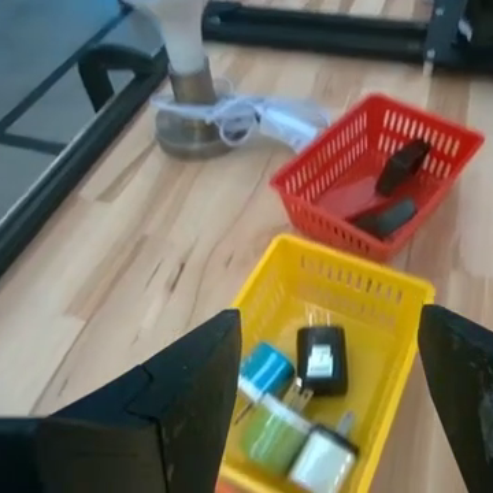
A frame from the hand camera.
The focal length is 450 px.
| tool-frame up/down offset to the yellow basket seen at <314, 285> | down: 8 centimetres |
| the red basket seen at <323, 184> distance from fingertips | 30 centimetres |
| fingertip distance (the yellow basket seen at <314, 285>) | 21 centimetres |
